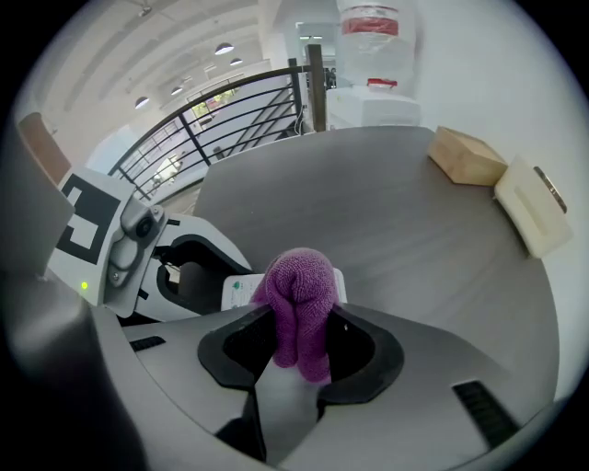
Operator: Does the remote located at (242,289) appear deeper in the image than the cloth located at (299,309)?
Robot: Yes.
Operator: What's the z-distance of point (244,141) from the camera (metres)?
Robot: Approximately 2.176 m.
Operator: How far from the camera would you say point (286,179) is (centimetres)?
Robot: Approximately 25.3 cm.
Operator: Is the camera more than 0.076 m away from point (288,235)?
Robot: Yes.
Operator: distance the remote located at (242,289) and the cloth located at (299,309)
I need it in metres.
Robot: Approximately 0.085 m.
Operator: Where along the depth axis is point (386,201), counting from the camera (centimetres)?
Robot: Approximately 19.5 cm.
